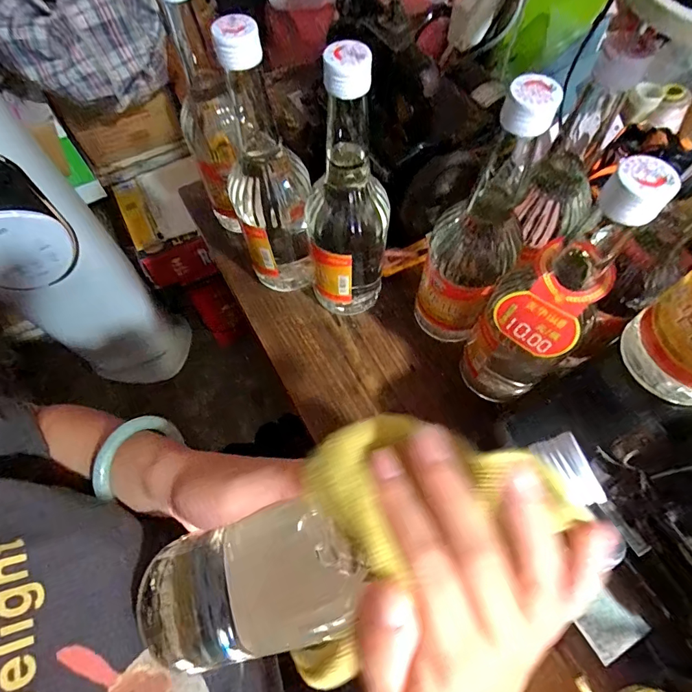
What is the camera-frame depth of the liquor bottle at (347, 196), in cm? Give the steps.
Edge pixels: (347, 40), (347, 316)
Physical size parallel to the image plane ≈ 23.4 cm
Size in pixels = 316 - 40 = 276 px
Focal length ≈ 420 px
Depth = focal length × physical size / size in pixels = 420 × 23.4 / 276 = 35.6 cm
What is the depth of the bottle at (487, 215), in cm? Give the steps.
Edge pixels: (558, 84), (425, 333)
Physical size parallel to the image plane ≈ 22.7 cm
Size in pixels = √((558 - 425)² + (333 - 84)²) = 282 px
Depth = focal length × physical size / size in pixels = 420 × 22.7 / 282 = 33.8 cm
